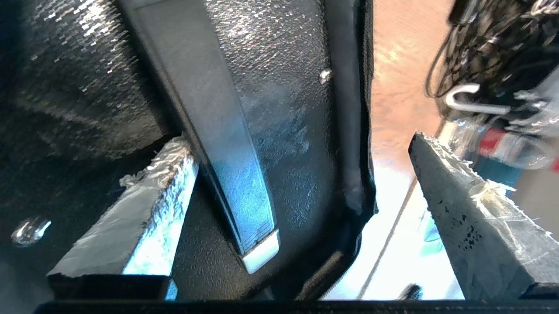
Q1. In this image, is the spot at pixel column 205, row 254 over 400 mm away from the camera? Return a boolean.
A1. False

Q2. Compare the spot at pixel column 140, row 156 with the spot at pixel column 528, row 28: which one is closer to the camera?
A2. I'd say the spot at pixel column 140, row 156.

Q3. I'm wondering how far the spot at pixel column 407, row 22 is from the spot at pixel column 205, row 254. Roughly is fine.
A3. It's about 399 mm.

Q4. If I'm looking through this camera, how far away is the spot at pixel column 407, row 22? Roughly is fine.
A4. I'd say 393 mm.

